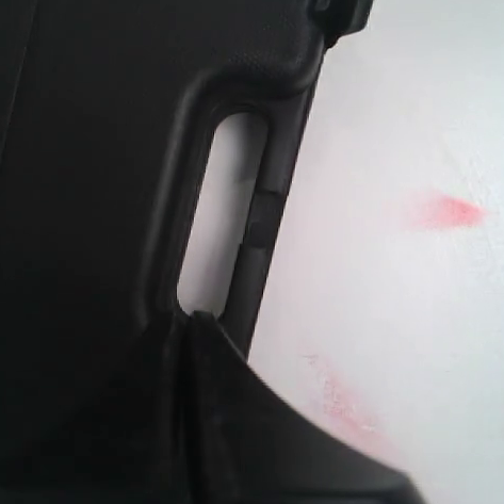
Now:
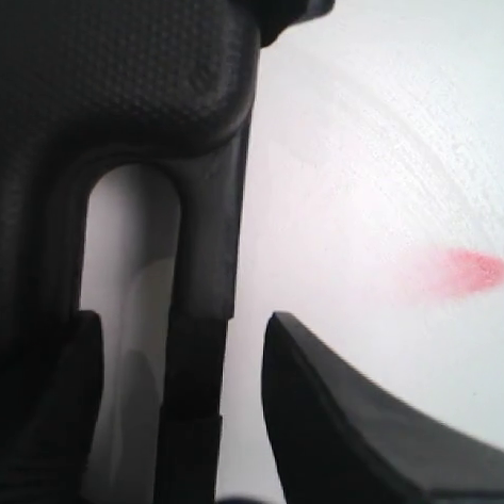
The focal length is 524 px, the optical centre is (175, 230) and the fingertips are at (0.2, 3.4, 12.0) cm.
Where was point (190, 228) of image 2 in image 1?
[269, 141]
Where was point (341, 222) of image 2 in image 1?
[370, 168]
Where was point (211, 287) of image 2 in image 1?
[278, 174]
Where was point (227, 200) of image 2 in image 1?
[295, 128]
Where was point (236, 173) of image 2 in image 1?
[302, 113]
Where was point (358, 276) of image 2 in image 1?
[376, 204]
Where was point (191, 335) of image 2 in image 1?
[261, 200]
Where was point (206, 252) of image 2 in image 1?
[276, 154]
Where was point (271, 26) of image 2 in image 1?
[330, 34]
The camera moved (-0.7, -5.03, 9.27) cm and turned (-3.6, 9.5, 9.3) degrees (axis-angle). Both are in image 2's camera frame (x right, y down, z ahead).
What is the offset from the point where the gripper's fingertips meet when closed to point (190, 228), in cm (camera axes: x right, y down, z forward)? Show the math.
Same point in image 1: (269, 141)
Lens distortion: small
With the camera's turn undone = (269, 141) rotated by (3.6, -9.5, -9.3) degrees = (164, 101)
Disparity in y = 101 - 228 = -127 px
Pixels from centre = 101 - 230 = -129 px
Depth = (focal length * move down - pixels from centre * move ahead) / disparity = (524 * (-5.03) - (-129) * 9.27) / (-127) = (-2635.72 - (-1195.83)) / (-127) = -1439.89 / (-127) = 11.3 cm
Right of the camera = (x - centre x) * depth / focal length = (190 - 175) * 11.3 / 524 = 0.3 cm
Down from the camera = (y - centre y) * depth / focal length = (228 - 230) * 11.3 / 524 = 0.0 cm
From the fingertips = (right, down, depth) - fingertips = (0.3, 0.0, 11.3) - (0.2, 3.4, 12.0) = (0.1, -3.4, -0.7) cm
Between the fingers? no
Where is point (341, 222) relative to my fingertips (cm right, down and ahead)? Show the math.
Same point in image 1: (370, 168)
Lens distortion: small
With the camera's turn undone = (370, 168) rotated by (3.6, -9.5, -9.3) degrees = (263, 115)
Disparity in y = 115 - 222 = -107 px
Pixels from centre = 115 - 230 = -115 px
Depth = (focal length * move down - pixels from centre * move ahead) / disparity = (524 * (-5.03) - (-115) * 9.27) / (-107) = (-2635.72 - (-1066.05)) / (-107) = -1569.67 / (-107) = 14.7 cm
Right of the camera = (x - centre x) * depth / focal length = (341 - 175) * 14.7 / 524 = 4.7 cm
Down from the camera = (y - centre y) * depth / focal length = (222 - 230) * 14.7 / 524 = -0.2 cm
From the fingertips = (right, down, depth) - fingertips = (4.7, -0.2, 14.7) - (0.2, 3.4, 12.0) = (4.5, -3.6, 2.7) cm
Between the fingers? no
